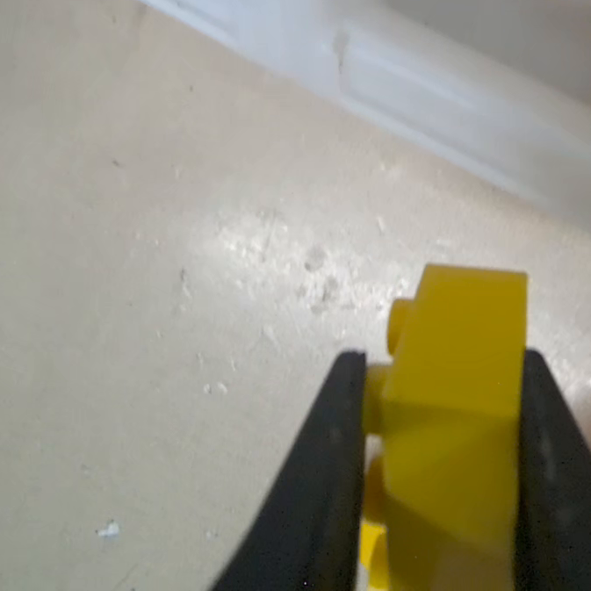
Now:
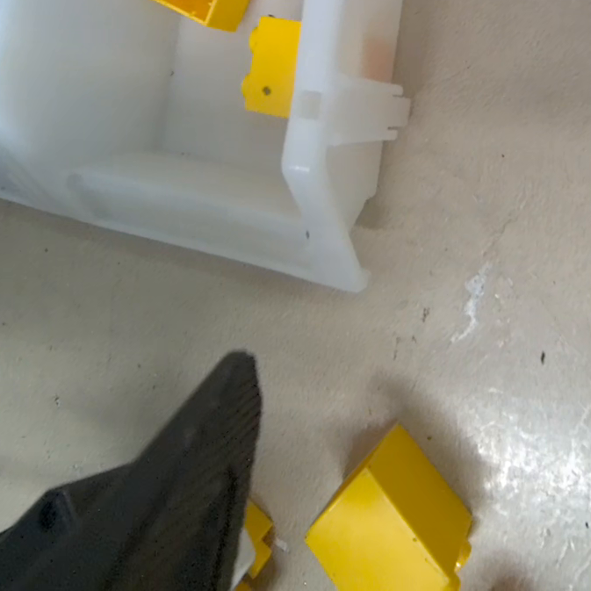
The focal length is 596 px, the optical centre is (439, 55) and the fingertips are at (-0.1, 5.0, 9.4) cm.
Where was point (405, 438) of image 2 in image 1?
out of view
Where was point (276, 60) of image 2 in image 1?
out of view
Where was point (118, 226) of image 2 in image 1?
[356, 106]
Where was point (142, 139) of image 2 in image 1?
out of view
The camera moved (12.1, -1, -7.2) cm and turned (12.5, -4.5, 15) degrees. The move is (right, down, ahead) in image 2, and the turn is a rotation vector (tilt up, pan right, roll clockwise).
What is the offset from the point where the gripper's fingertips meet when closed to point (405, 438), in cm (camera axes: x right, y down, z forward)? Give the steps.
In image 1: out of view, so can't triangulate
Depth by eye ≈ 20.9 cm
Right of the camera ≈ -1.2 cm
Down from the camera ≈ 12.6 cm
From the fingertips = (right, down, depth) - fingertips = (-1.2, 12.6, 20.9) - (-0.1, 5.0, 9.4) = (-1.1, 7.6, 11.5) cm
If I closed now, would that point be between the fingertips? no
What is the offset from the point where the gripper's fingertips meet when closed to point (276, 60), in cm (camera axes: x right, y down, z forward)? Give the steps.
In image 1: out of view, so can't triangulate
Depth by eye ≈ 20.6 cm
Right of the camera = (x - centre x) * depth / focal length = (276 - 439) * 20.6 / 596 = -5.6 cm
Down from the camera = (y - centre y) * depth / focal length = (60 - 55) * 20.6 / 596 = 0.2 cm
From the fingertips = (right, down, depth) - fingertips = (-5.6, 0.2, 20.6) - (-0.1, 5.0, 9.4) = (-5.5, -4.8, 11.2) cm
If I closed now, would that point be between the fingertips? no
